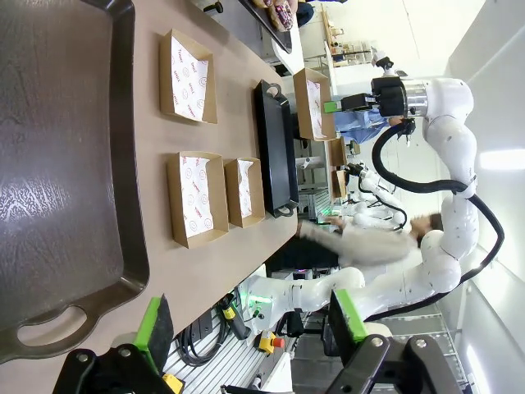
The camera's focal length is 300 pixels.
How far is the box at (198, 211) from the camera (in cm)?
50.6
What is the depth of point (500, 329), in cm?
214.3
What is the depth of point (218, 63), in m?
0.622
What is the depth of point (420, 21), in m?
3.425
